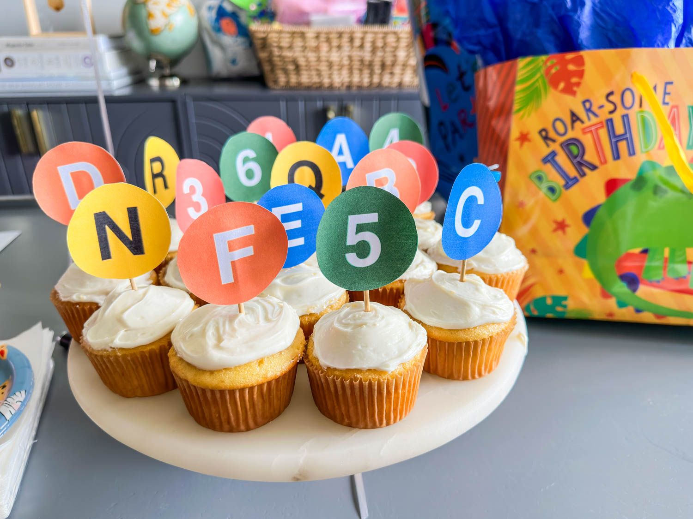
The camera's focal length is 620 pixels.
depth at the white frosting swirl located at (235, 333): 0.336 m
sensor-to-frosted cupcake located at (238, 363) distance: 0.330 m
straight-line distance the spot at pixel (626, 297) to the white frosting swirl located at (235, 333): 0.311 m
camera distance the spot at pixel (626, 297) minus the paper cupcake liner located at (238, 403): 0.153 m
